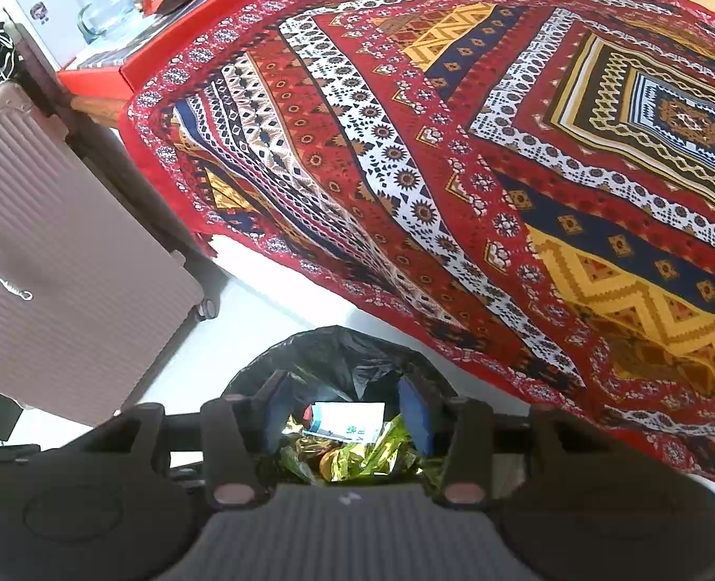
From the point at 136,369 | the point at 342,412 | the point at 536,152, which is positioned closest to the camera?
the point at 536,152

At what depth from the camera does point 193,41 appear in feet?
1.173

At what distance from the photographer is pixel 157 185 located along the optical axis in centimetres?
45.6

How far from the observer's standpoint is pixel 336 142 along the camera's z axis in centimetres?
25.9

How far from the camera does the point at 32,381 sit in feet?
1.964

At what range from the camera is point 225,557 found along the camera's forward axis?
0.140ft

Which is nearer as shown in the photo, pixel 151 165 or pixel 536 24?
pixel 536 24

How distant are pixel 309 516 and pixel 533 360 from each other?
296 mm

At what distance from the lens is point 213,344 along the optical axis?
967 mm

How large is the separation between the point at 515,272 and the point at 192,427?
0.189 meters

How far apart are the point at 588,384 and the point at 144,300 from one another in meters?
0.859

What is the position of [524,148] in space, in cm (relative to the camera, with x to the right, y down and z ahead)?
(10.9, -9.2, 22.9)

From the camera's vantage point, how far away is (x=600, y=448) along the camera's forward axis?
0.064 meters

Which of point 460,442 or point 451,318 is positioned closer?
point 460,442

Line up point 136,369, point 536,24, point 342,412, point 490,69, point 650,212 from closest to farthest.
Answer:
point 650,212 < point 490,69 < point 536,24 < point 342,412 < point 136,369

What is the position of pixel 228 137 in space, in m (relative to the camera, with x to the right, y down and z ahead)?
(-0.105, -0.124, 0.292)

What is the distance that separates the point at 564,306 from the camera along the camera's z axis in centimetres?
20.7

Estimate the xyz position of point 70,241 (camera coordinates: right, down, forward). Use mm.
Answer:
(-529, -90, 585)

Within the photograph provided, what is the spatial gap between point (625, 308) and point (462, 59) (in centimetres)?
23.5

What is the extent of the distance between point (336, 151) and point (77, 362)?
78.4 cm

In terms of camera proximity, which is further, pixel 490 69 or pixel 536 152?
pixel 490 69

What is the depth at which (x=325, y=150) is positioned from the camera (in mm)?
258

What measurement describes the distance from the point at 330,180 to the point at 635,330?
0.215 metres
